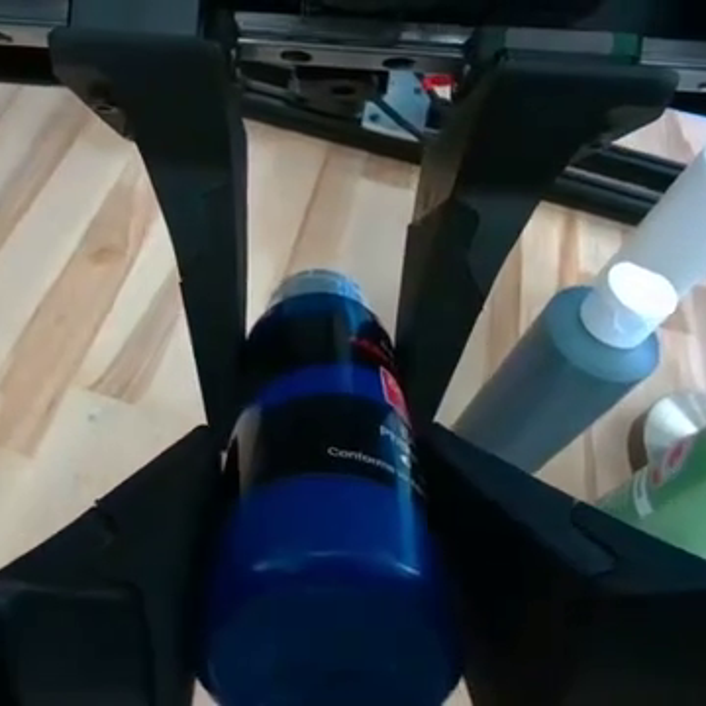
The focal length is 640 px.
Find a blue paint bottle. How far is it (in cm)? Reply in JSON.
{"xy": [330, 626], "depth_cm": 7.0}
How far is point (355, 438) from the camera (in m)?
0.087
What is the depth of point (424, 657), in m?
0.072
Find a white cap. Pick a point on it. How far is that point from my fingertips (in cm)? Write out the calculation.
Where the fingertips would meet: pixel (328, 456), depth: about 10.9 cm
White cap: pixel (630, 302), depth: about 24.3 cm
Forward = object depth - fingertip depth = 24.3 - 10.9 = 13.4 cm
Right of the fingertips: about 12.9 cm
Down from the fingertips: about -3.6 cm
Distance = sqrt(forward^2 + right^2 + down^2) = sqrt(13.4^2 + 12.9^2 + (-3.6)^2) = 18.9 cm
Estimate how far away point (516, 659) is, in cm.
7.2
